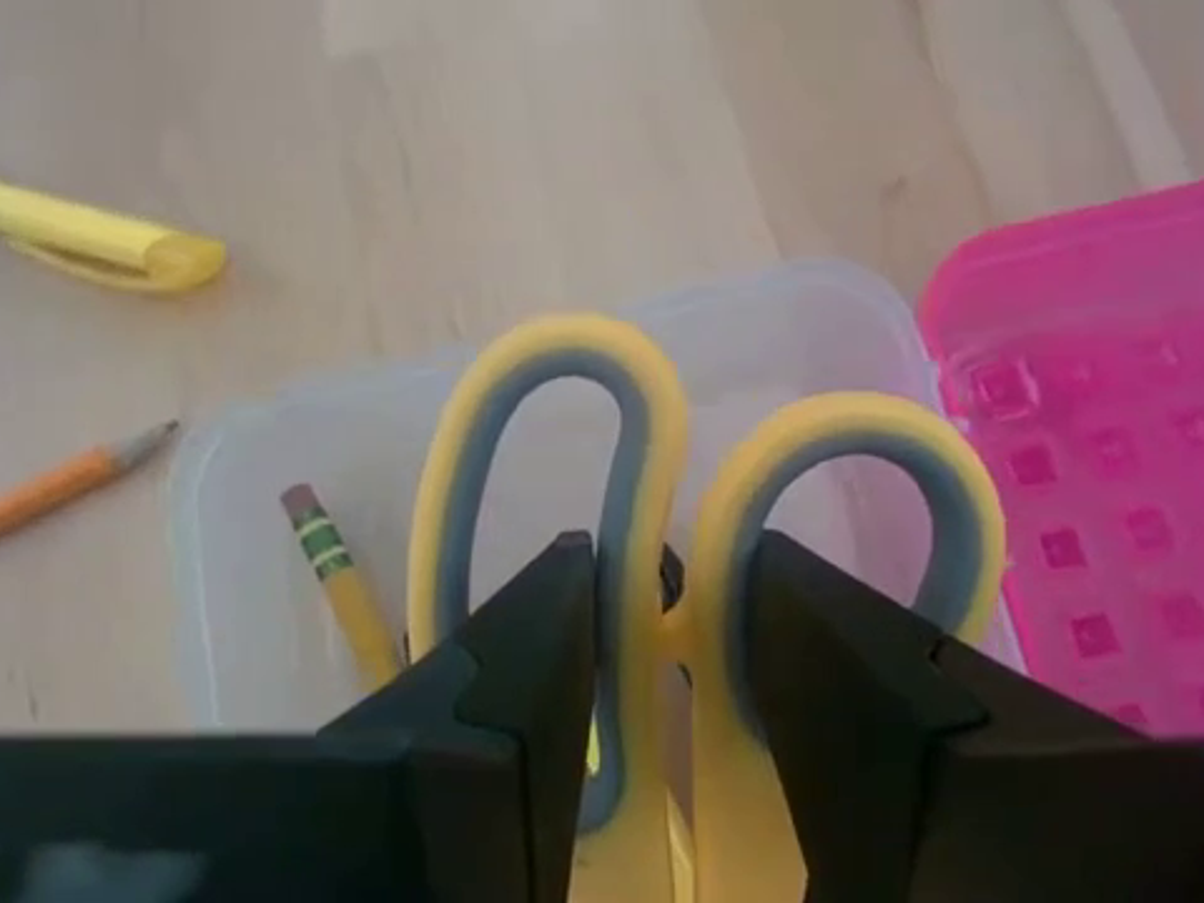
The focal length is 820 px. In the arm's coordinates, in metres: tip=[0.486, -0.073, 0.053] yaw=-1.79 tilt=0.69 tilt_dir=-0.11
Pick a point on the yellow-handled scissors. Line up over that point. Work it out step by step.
Yellow-handled scissors: pixel (648, 452)
Going straight down, the gripper lands at: (675, 587)
Gap right in the picture ≈ -0.003 m
Gap up in the picture ≈ 0.016 m
Picture right, in the arm's axes = (cos(yaw), sin(yaw)) = (cos(-1.79), sin(-1.79)) = (-0.217, -0.976)
Picture up, in the arm's axes = (-sin(yaw), cos(yaw)) = (0.976, -0.217)
Move = gap right × picture right + gap up × picture up = -0.003 × (-0.217, -0.976) + 0.016 × (0.976, -0.217) = (0.016, -0.001) m
Target = tip + move = (0.486, -0.073) + (0.016, -0.001) = (0.502, -0.074) m
Length of the move = √(0.016² + (-0.001)²) = 0.016 m
Lined up before moving (within 0.02 m)? 0.016 < 0.02, so yes
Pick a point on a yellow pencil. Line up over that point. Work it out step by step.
Yellow pencil: pixel (342, 583)
Going straight down, the gripper lands at: (675, 587)
Gap right in the picture ≈ -0.066 m
Gap up in the picture ≈ 0.009 m
Picture right, in the arm's axes = (cos(yaw), sin(yaw)) = (cos(-1.79), sin(-1.79)) = (-0.217, -0.976)
Picture up, in the arm's axes = (-sin(yaw), cos(yaw)) = (0.976, -0.217)
Move = gap right × picture right + gap up × picture up = -0.066 × (-0.217, -0.976) + 0.009 × (0.976, -0.217) = (0.023, 0.062) m
Target = tip + move = (0.486, -0.073) + (0.023, 0.062) = (0.509, -0.011) m
Length of the move = √(0.023² + 0.062²) = 0.066 m
Lined up before moving (within 0.02 m)? 0.066 ≥ 0.02, so no
